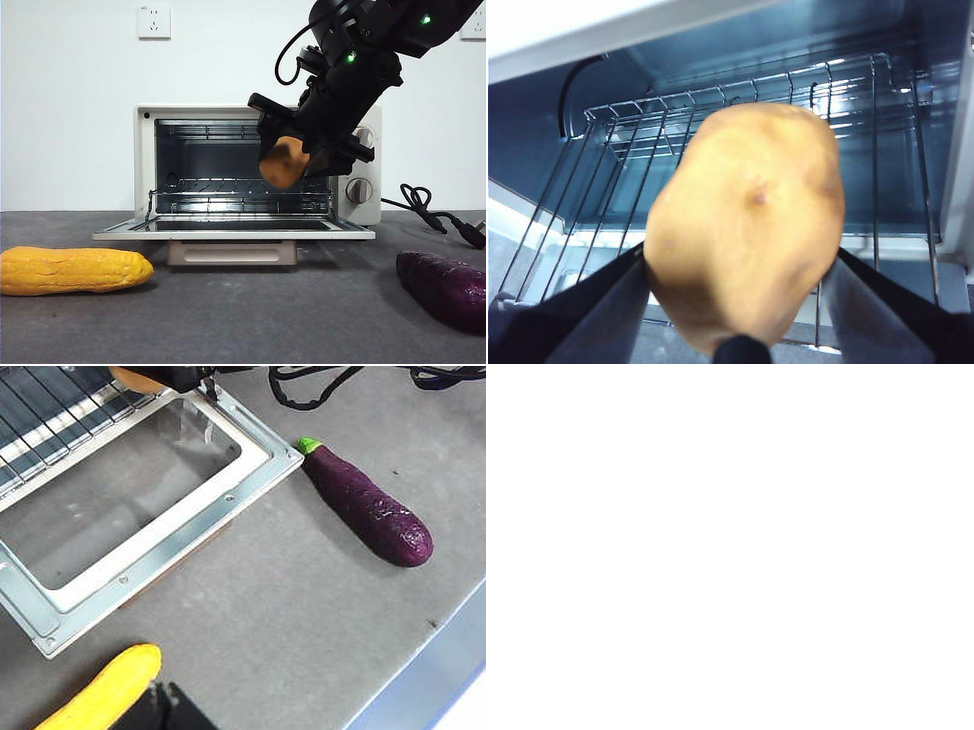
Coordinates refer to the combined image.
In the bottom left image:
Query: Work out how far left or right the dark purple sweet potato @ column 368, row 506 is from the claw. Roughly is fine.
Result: right: 7 inches
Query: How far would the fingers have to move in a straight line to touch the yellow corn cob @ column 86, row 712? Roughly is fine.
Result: 11 inches
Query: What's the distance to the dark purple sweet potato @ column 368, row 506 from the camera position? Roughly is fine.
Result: 19 inches
